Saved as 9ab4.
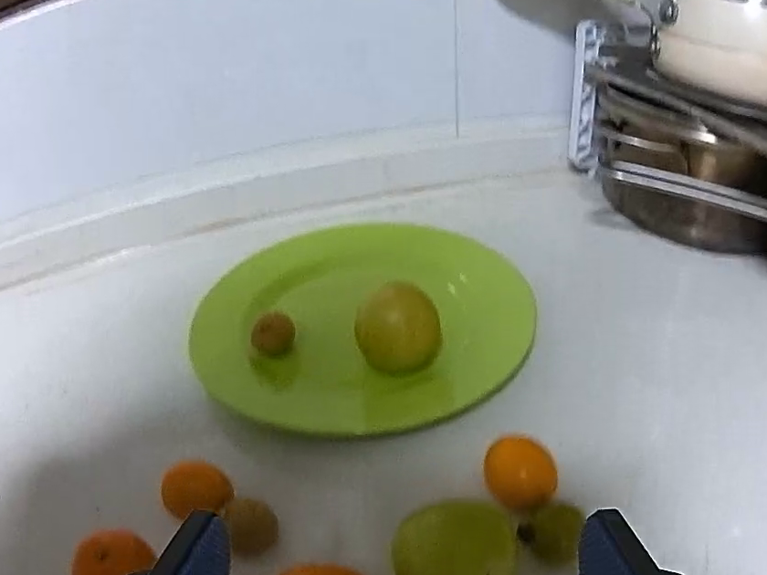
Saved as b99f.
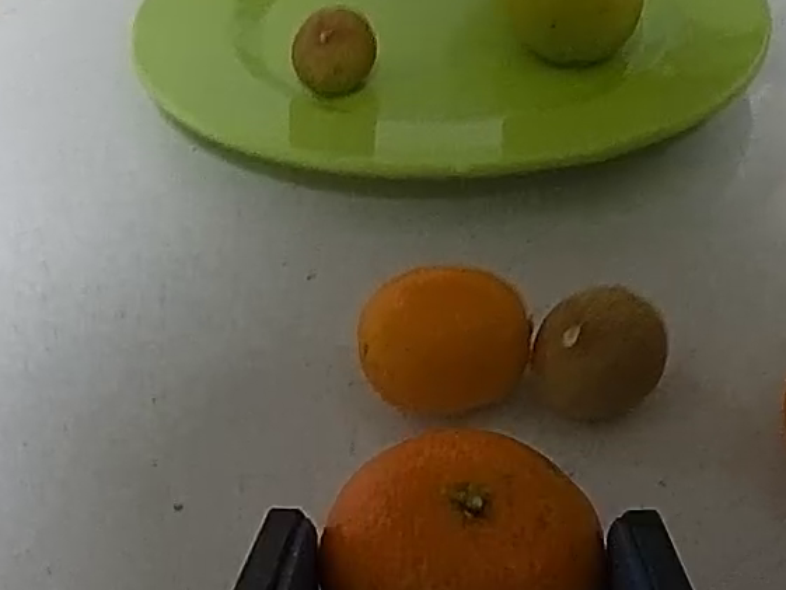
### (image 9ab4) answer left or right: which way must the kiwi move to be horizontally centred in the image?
right

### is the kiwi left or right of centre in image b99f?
right

